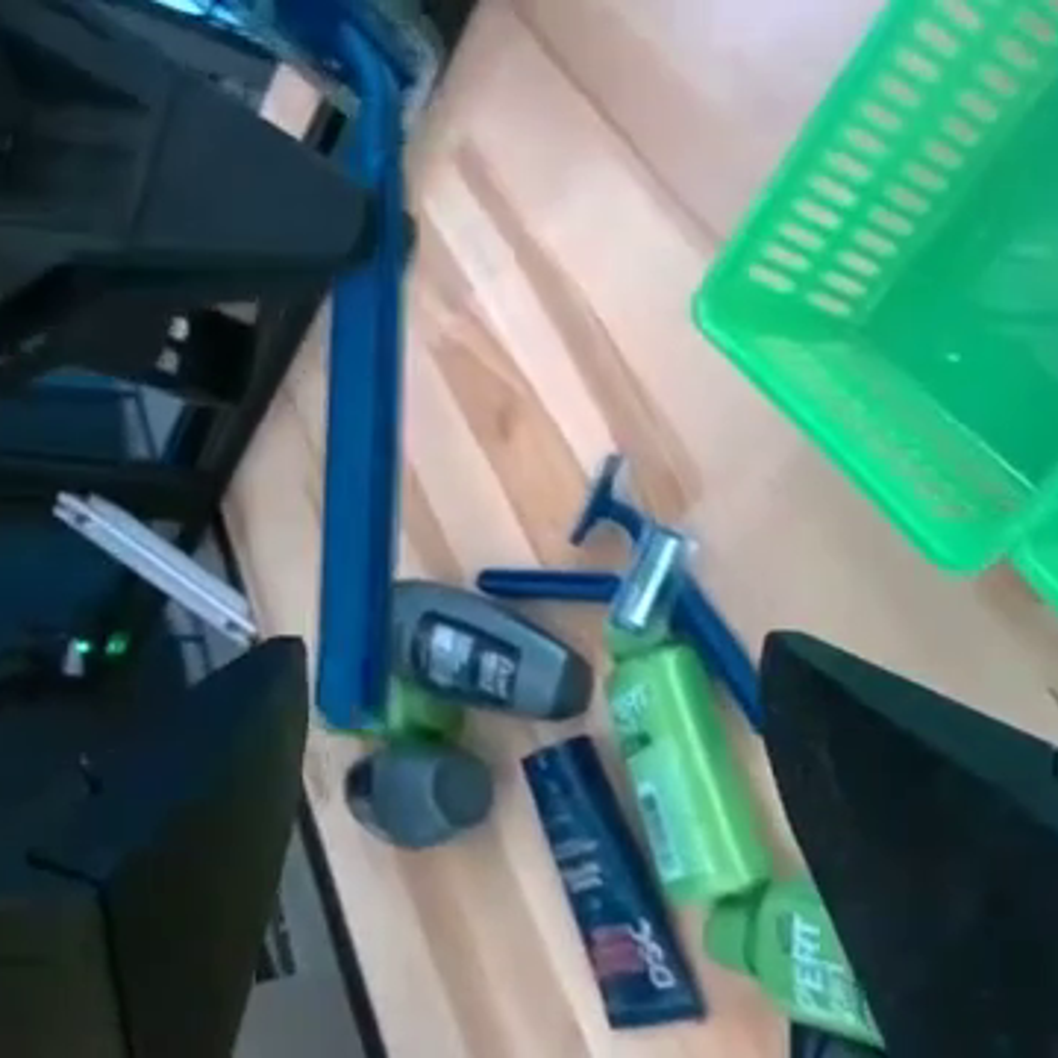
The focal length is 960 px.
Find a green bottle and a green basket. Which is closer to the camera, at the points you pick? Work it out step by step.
Green bottle: pixel (712, 862), depth ~ 29.6 cm
Green basket: pixel (1050, 295), depth ~ 24.9 cm
Comparison: 24.9 < 29.6
Closer to the camera: green basket
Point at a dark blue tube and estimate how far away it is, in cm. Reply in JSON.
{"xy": [633, 950], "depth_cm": 33.6}
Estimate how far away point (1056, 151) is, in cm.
25.0
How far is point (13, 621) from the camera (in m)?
0.765
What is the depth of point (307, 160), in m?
0.145
